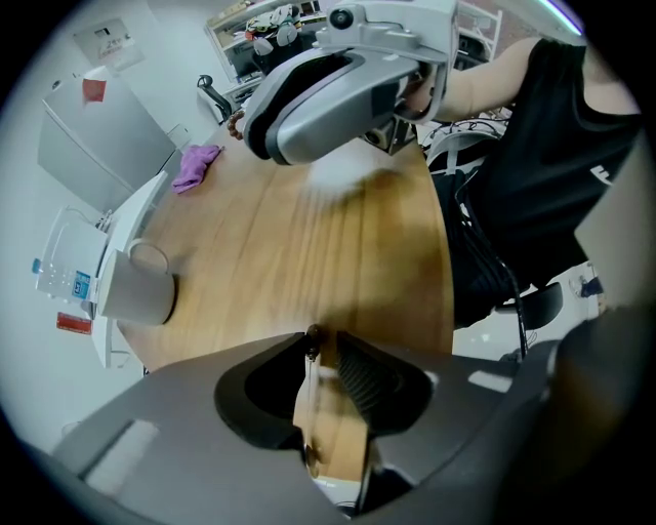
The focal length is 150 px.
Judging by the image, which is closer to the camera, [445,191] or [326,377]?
[326,377]

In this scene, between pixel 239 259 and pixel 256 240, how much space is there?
0.03 meters

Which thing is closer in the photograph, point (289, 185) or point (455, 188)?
point (289, 185)

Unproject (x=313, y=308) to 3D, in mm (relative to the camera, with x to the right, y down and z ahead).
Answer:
(-12, 42, 132)

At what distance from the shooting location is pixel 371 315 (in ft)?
0.40

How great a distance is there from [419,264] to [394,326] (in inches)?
2.39

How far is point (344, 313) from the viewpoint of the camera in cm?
12.6

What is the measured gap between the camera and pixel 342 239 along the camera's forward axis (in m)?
0.15

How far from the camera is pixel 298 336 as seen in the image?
3.72 inches

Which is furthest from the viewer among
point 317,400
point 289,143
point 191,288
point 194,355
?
point 191,288

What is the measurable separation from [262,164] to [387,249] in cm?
24.1

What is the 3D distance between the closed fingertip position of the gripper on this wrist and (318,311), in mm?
27

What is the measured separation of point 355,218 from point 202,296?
0.651 feet

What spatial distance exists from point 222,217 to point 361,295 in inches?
8.31

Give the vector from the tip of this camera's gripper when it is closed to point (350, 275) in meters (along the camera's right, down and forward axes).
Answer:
(0.013, -0.040, 0.027)

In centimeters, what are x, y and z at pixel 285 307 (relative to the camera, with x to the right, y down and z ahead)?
(-3.8, 4.3, 13.6)

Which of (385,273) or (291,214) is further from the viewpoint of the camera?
(291,214)

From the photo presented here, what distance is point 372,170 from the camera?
180mm

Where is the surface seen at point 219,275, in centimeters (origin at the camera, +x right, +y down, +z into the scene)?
(-12.5, 1.8, 16.0)

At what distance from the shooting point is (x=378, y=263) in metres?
0.14

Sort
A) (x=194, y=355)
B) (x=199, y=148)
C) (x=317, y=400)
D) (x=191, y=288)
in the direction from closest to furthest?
(x=317, y=400)
(x=194, y=355)
(x=191, y=288)
(x=199, y=148)

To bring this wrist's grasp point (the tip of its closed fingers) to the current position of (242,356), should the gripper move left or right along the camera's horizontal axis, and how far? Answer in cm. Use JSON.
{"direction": "left", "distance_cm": 4.7}

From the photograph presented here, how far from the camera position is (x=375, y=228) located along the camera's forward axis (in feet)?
0.49

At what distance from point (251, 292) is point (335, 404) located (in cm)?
12.8

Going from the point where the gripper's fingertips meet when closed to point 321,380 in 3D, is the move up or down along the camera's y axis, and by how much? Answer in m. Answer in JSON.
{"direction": "down", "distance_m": 0.046}

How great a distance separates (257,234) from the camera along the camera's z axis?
0.563 feet

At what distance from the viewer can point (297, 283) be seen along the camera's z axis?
0.468 ft
